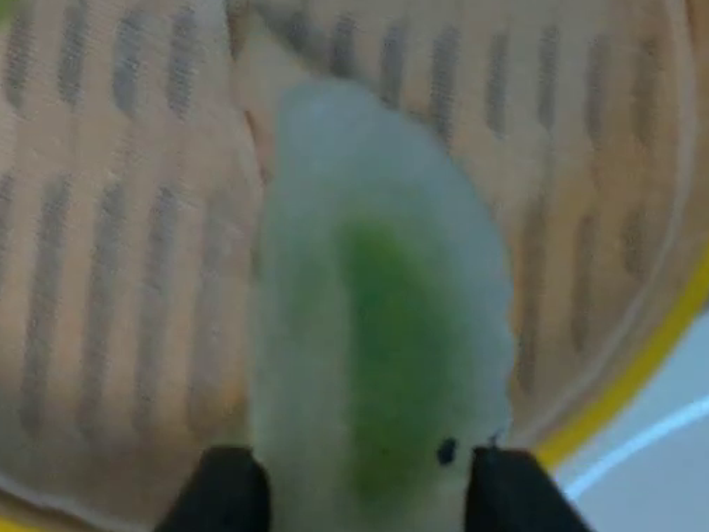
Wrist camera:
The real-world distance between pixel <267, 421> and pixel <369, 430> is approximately 1 cm.
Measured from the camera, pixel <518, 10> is 34 cm away.
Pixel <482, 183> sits 33 cm from the camera.
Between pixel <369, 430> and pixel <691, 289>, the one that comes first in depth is pixel <369, 430>.
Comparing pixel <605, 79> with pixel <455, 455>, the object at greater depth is pixel <605, 79>.
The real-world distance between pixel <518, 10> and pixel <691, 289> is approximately 9 cm.
